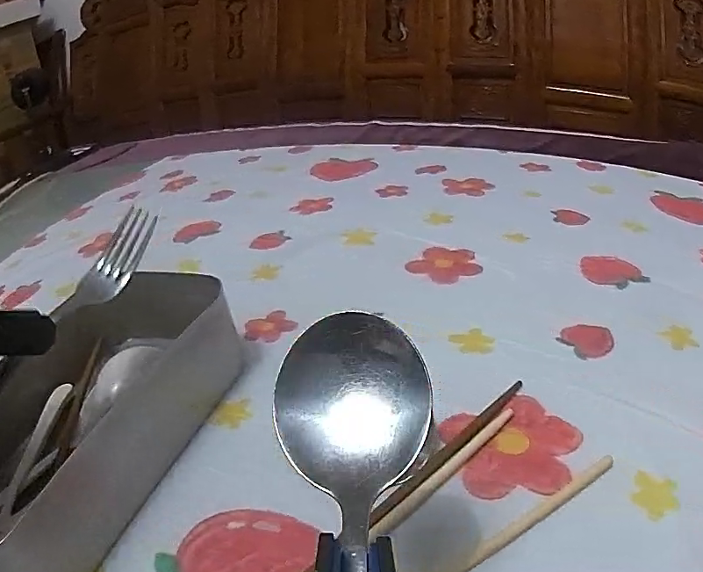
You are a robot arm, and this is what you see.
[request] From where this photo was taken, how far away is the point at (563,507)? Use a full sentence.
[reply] The point at (563,507) appears at a camera distance of 8.1 inches.
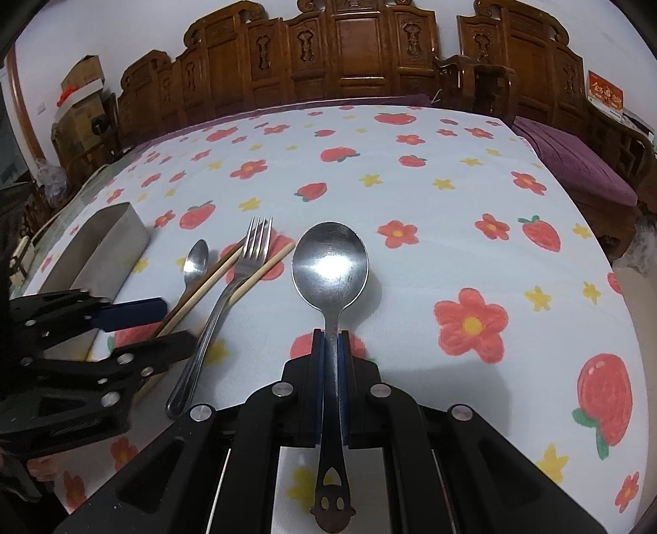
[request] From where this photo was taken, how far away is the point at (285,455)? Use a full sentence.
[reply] The point at (285,455) appears at a camera distance of 4.5 inches.
